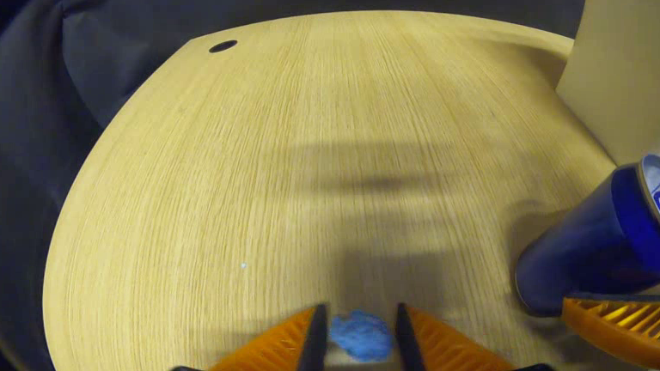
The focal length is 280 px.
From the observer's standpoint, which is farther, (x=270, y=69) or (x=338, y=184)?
(x=270, y=69)

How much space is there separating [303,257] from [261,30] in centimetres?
45.1

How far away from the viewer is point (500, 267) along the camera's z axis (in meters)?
0.145

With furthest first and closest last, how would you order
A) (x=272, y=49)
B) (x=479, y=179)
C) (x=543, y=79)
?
(x=272, y=49), (x=543, y=79), (x=479, y=179)

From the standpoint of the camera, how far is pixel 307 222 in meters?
0.186

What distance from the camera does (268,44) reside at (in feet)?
1.207

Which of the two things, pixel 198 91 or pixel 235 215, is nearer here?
pixel 235 215

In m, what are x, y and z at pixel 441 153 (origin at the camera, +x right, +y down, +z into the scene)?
(0.089, -0.030, 0.207)

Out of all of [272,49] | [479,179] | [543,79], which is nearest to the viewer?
[479,179]

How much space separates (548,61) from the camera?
0.296 m

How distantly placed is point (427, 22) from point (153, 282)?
540 mm

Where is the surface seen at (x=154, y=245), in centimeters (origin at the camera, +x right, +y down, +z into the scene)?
(-14.8, 5.3, 19.1)

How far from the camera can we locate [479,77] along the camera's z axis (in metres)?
0.267

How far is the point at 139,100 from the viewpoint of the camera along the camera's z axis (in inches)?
13.67

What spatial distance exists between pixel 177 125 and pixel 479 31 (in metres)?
0.489

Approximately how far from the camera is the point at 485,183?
0.185m

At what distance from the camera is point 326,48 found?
1.097 ft

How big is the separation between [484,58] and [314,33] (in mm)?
257

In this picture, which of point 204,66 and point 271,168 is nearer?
point 271,168

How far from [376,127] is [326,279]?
0.149 m

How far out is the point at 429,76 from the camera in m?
0.273

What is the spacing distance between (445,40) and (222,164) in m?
0.355

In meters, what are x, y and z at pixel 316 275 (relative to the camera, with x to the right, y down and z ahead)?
(-0.009, 0.063, 0.162)
